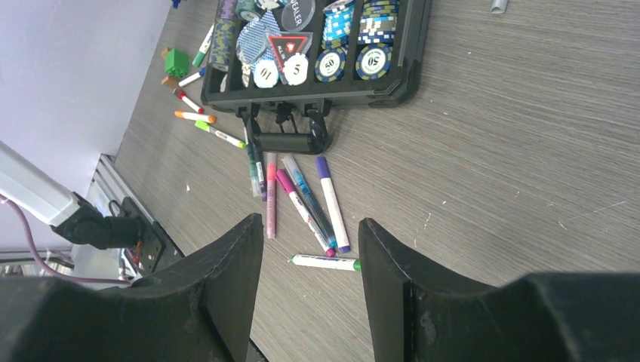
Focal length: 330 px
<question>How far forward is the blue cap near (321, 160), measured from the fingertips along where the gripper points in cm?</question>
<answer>20.4 centimetres.</answer>
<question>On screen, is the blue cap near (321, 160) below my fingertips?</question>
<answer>No.</answer>
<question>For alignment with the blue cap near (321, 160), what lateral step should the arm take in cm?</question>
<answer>Right: 1.0 centimetres.</answer>
